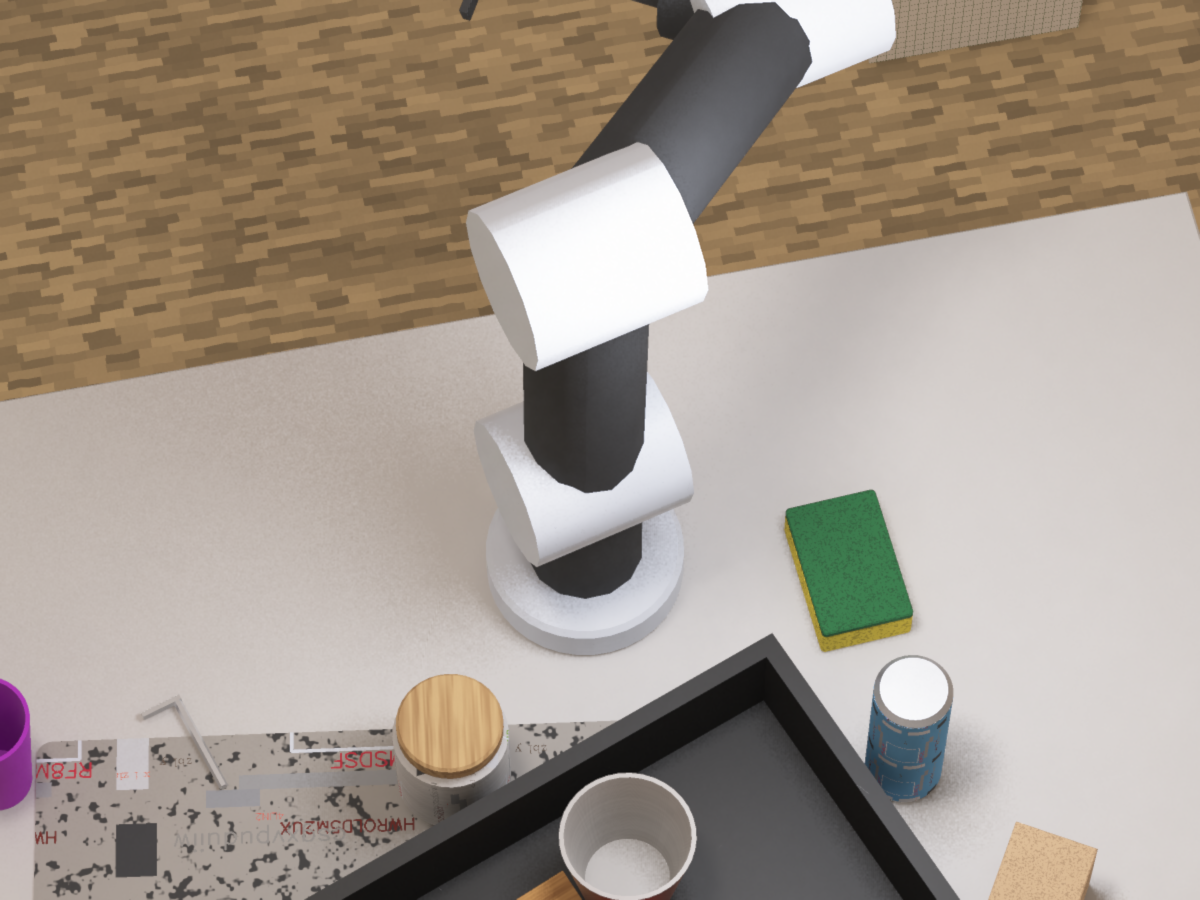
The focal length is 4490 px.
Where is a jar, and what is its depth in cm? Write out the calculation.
Position in the image: (449, 746)
Opposite edges: (414, 686), (478, 799)
Size in pixels = √((478 − 414)² + (799 − 686)²) = 130 px
Physical size ≈ 8.8 cm
Distance = focal length × physical size ÷ size in pixels = 4490 × 8.8 ÷ 130 = 303.9 cm
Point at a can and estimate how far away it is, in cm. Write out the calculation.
Position in the image: (909, 726)
Opposite edges: (869, 722), (947, 734)
Size in pixels = √((947 − 869)² + (734 − 722)²) = 79 px
Physical size ≈ 5.2 cm
Distance = focal length × physical size ÷ size in pixels = 4490 × 5.2 ÷ 79 = 295.5 cm
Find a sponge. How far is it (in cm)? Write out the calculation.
Position in the image: (848, 570)
Opposite edges: (827, 499), (869, 640)
Size in pixels = √((869 − 827)² + (640 − 499)²) = 147 px
Physical size ≈ 10.5 cm
Distance = focal length × physical size ÷ size in pixels = 4490 × 10.5 ÷ 147 = 320.7 cm
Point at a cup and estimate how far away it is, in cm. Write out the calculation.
Position in the image: (627, 838)
Opposite edges: (559, 836), (695, 836)
Size in pixels = 695 − 559 = 136 px
Physical size ≈ 9.1 cm
Distance = focal length × physical size ÷ size in pixels = 4490 × 9.1 ÷ 136 = 300.4 cm
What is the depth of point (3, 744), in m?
3.09
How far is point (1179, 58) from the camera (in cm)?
426.5
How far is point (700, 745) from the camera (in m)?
3.10
